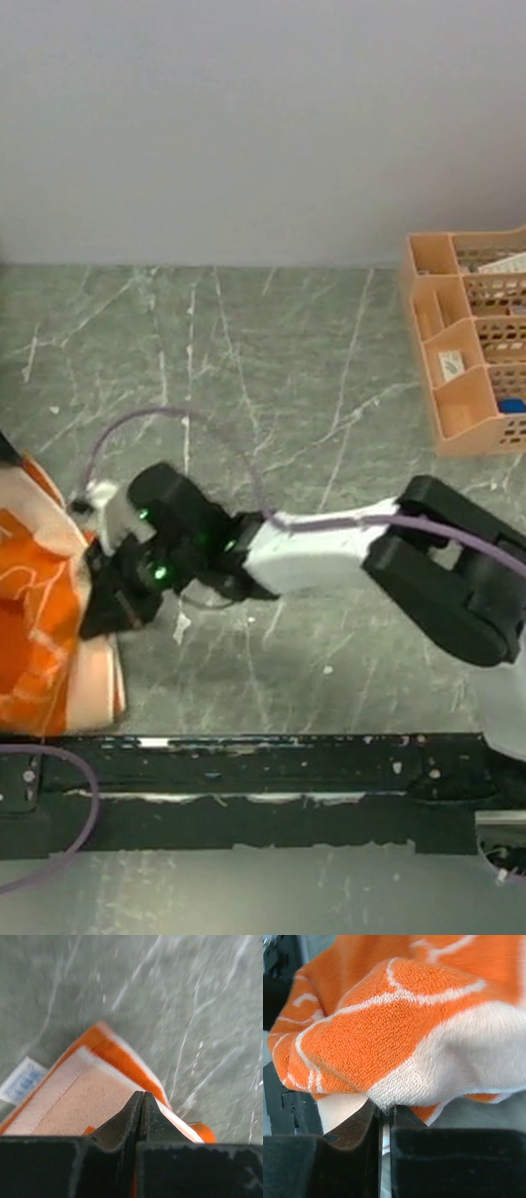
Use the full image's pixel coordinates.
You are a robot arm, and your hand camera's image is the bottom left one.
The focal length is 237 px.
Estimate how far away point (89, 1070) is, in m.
0.19
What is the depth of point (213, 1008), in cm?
23.8
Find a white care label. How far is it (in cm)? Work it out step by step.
Position in the image: (21, 1082)
Edges: (5, 1101), (38, 1063)
Span in pixels = √((38 - 5)² + (1101 - 1063)²) = 50 px
Real span ≈ 3.5 cm
Depth = focal length × real span / span in pixels = 237 × 3.5 / 50 = 16.6 cm
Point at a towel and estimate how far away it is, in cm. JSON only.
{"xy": [81, 1099], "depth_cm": 19.2}
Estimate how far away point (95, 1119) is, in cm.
20.0
